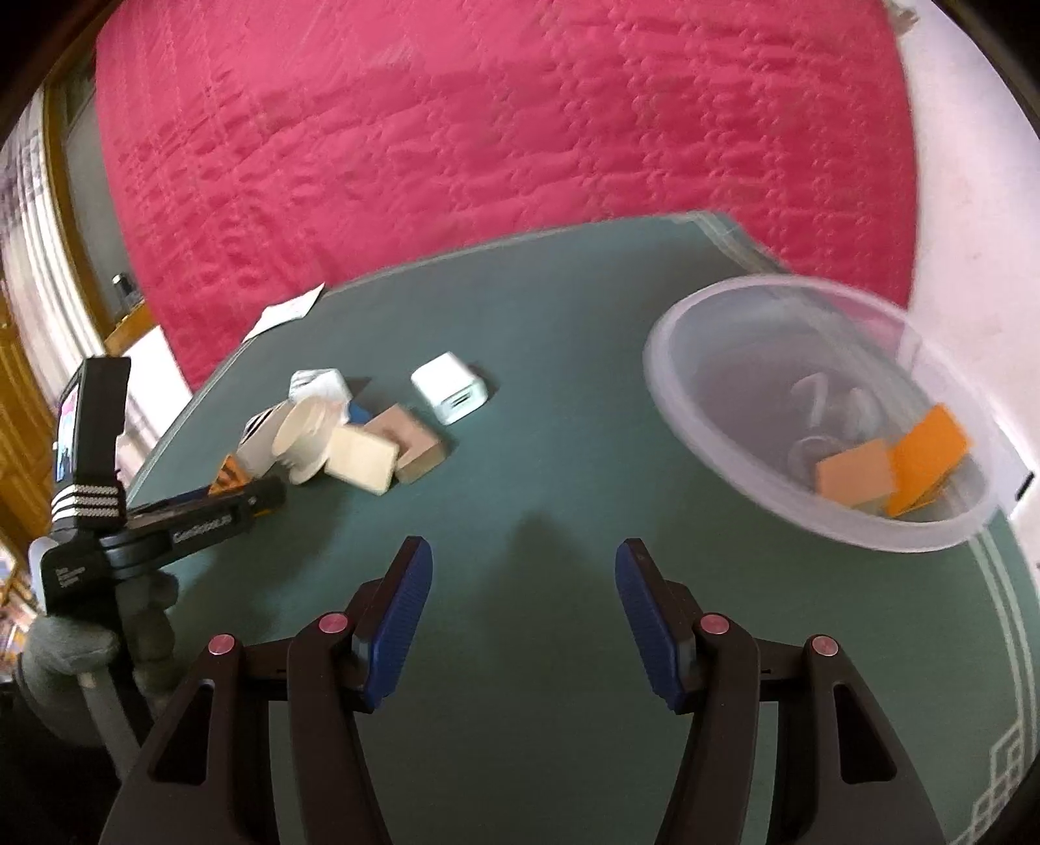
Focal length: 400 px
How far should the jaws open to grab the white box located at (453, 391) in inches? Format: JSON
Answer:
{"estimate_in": 1.3}
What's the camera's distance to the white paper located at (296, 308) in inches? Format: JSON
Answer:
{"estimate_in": 22.3}
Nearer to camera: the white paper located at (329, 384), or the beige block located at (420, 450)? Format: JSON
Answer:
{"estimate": "beige block"}
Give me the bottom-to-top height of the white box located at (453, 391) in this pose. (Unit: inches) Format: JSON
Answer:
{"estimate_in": 0.9}
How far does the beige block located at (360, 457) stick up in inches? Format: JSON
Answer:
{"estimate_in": 1.3}
